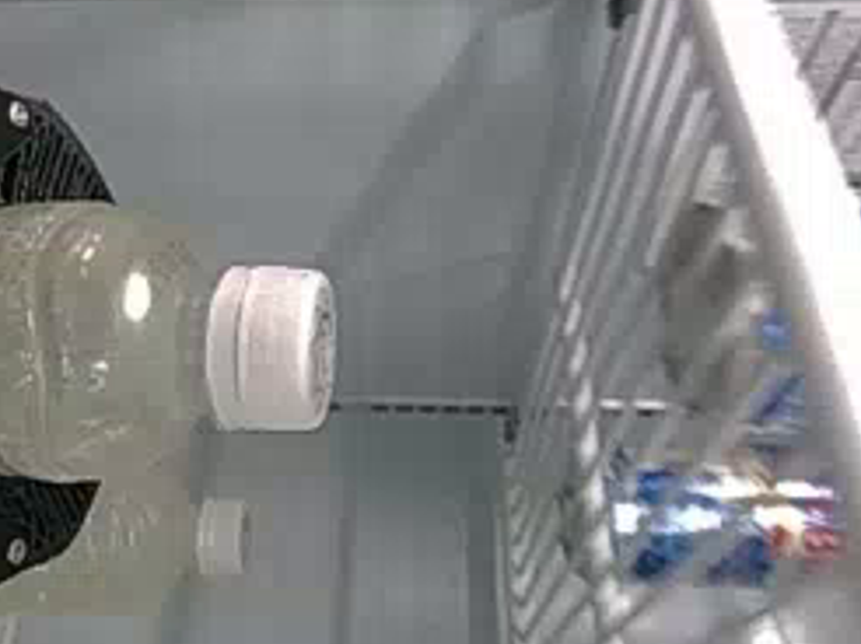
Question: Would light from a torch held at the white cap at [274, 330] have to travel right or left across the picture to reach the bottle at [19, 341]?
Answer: Left

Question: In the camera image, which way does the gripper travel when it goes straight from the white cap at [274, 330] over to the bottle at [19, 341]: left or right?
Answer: Left

